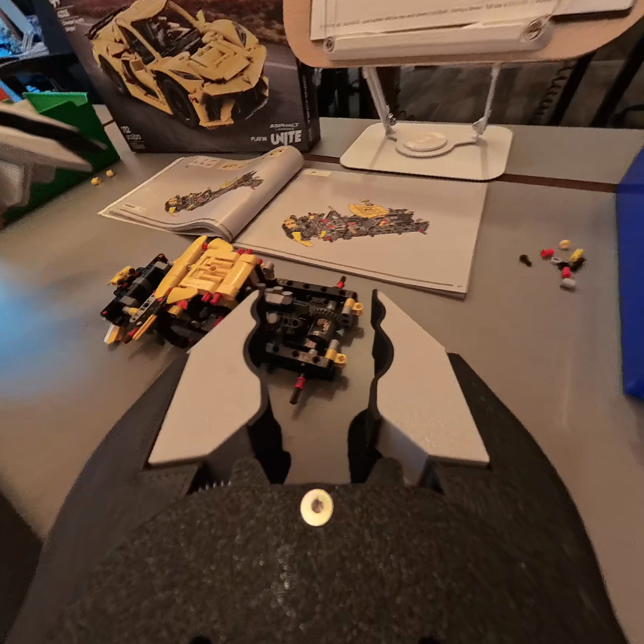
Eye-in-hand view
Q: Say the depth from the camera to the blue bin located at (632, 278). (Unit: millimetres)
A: About 207 millimetres.
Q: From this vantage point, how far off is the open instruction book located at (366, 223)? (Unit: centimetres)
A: About 31.6 centimetres.
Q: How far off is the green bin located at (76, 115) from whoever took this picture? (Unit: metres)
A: About 0.458 metres.
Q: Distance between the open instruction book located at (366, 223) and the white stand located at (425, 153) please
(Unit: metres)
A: About 0.175 metres.
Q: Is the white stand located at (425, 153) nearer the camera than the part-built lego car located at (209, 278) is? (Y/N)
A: N.
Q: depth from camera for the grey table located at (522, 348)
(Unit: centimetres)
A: About 20.3 centimetres.
